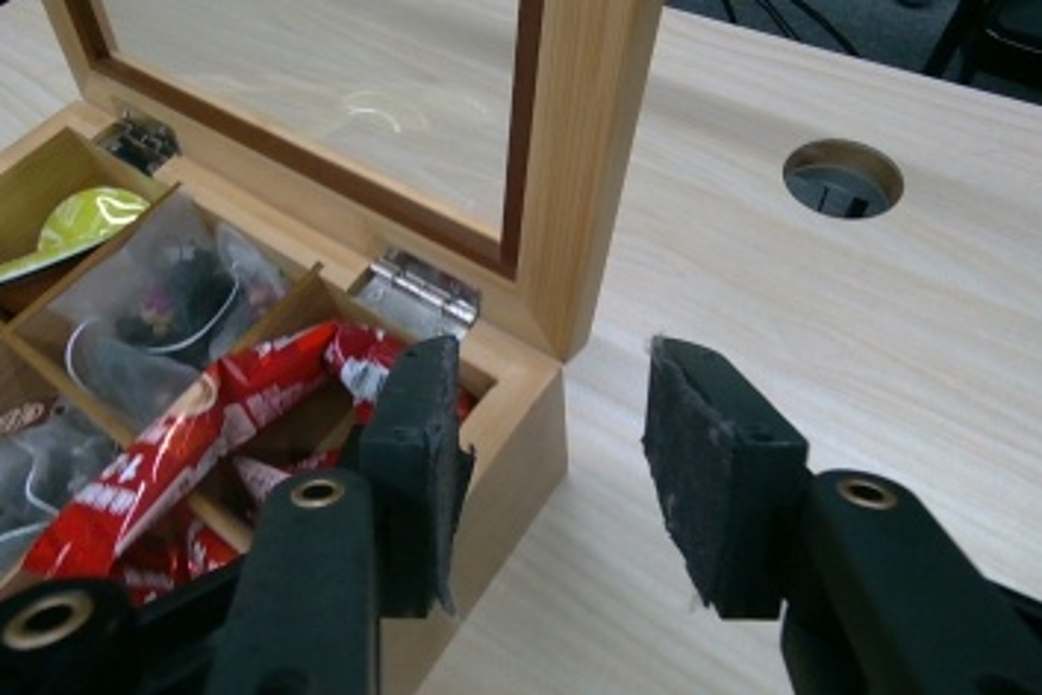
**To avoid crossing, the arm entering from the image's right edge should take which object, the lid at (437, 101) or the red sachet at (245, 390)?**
the lid

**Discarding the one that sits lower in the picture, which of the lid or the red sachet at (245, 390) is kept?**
the lid

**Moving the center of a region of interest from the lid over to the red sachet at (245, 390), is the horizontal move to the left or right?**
left

